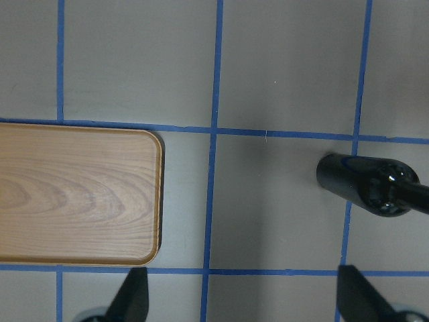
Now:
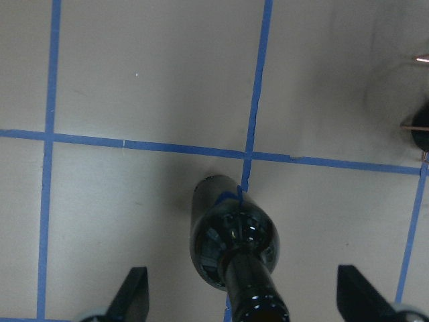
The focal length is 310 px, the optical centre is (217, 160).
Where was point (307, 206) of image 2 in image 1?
hidden
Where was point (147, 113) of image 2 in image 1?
[282, 110]
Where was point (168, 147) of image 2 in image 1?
[297, 134]
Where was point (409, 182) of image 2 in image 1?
out of view
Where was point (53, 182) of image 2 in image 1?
[216, 164]
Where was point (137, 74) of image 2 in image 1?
[275, 82]
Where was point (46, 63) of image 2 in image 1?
[213, 78]
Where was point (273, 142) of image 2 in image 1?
[373, 127]
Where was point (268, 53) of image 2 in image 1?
[368, 61]
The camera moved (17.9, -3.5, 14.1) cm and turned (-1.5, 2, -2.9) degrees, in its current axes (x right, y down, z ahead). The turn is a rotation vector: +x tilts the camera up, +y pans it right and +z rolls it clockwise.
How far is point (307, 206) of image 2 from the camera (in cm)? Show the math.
Match in image 1: hidden, so can't triangulate
Depth: about 41.0 cm
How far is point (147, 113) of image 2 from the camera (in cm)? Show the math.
Match in image 1: (282, 110)
Lens distortion: small
Without the rotation = (282, 110) rotated by (1.5, -2, 2.9) degrees = (274, 105)
Disparity in x = 274 - 147 = 127 px
Pixels from centre = 274 - 217 = 57 px
Depth = (focal length * move right - pixels from centre * move ahead) / disparity = (310 * 17.9 - 57 * 14.1) / 127 = (5549 - 803.7) / 127 = 4745.3 / 127 = 37.4 cm
